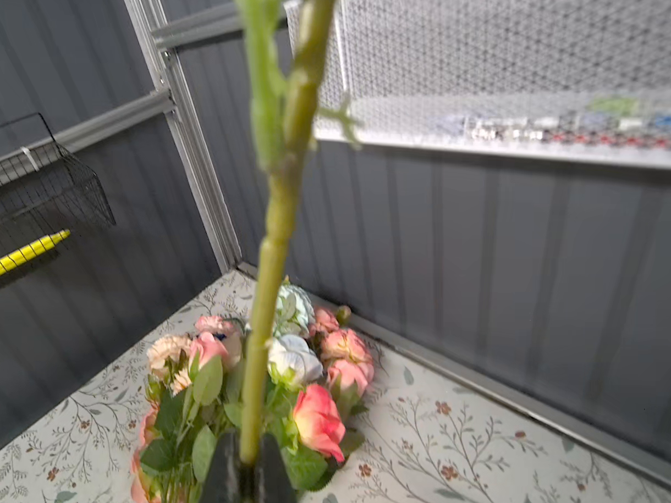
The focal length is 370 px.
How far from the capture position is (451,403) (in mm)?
519

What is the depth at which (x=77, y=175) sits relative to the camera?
546 mm

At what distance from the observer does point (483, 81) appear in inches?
12.88

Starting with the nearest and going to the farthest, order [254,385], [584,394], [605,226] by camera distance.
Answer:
[254,385] → [605,226] → [584,394]

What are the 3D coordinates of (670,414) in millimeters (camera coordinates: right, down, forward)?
(312, 147, 449)

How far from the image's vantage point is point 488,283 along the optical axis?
49.1 centimetres

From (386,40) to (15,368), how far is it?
740mm

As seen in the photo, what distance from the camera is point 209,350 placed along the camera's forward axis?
460mm

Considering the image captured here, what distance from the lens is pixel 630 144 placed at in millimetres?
227

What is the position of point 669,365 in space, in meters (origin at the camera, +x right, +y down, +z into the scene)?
(0.294, 0.097, 0.422)

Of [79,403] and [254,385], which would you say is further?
[79,403]

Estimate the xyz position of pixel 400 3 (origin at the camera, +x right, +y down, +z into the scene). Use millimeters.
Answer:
(52, -200, 335)

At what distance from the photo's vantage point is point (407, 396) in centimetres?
53.2

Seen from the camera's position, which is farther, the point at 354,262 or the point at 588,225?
the point at 354,262

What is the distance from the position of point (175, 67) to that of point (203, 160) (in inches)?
6.78

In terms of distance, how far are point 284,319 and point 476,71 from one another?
1.219 ft

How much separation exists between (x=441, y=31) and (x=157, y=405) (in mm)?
527

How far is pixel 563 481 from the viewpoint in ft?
1.458

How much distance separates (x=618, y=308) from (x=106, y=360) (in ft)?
2.587

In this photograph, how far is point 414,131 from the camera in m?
0.296

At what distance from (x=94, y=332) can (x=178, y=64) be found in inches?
20.14

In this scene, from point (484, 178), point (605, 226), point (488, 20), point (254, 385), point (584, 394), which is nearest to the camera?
point (254, 385)

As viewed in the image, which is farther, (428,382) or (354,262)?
(354,262)
